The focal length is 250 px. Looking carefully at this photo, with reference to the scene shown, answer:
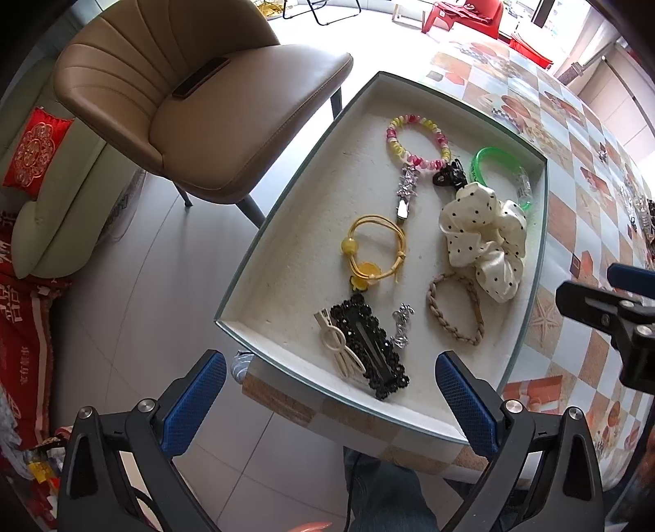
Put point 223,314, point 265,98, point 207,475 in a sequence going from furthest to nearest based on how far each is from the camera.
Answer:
point 207,475 → point 265,98 → point 223,314

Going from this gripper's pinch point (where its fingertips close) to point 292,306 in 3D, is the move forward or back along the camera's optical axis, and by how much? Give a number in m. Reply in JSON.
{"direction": "forward", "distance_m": 0.062}

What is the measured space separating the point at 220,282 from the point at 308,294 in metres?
0.70

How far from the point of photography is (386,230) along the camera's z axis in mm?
197

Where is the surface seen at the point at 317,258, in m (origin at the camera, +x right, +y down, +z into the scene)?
(-0.010, -0.016, 0.197)

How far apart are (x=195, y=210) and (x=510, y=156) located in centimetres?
97.6

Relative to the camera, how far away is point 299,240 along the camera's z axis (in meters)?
0.20

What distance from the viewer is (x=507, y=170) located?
204mm

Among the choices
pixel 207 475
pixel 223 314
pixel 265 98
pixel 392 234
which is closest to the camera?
pixel 223 314

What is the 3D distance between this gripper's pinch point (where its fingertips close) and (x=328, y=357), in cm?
6.0

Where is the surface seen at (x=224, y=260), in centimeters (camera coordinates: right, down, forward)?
(-36.2, -6.8, 80.7)

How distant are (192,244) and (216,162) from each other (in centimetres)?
56.0

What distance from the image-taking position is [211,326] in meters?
0.77

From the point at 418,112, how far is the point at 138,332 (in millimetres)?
1105

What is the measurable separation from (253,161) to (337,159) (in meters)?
0.23

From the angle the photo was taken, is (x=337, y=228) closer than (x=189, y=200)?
Yes

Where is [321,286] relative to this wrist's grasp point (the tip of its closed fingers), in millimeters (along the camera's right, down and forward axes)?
(-6, -30, 63)

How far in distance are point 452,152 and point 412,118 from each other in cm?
5.5

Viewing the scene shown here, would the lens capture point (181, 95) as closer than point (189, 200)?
Yes

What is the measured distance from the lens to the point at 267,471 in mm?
677

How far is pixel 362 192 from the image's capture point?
8.07 inches

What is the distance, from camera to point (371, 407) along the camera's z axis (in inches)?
6.02

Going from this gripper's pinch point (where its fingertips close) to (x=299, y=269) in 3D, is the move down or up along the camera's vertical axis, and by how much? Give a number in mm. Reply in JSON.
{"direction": "up", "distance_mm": 43}

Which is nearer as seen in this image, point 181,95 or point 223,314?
point 223,314

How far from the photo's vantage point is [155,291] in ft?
2.64

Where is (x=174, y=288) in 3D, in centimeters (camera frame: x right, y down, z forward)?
(-57.2, 3.1, 80.1)

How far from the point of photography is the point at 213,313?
779 millimetres
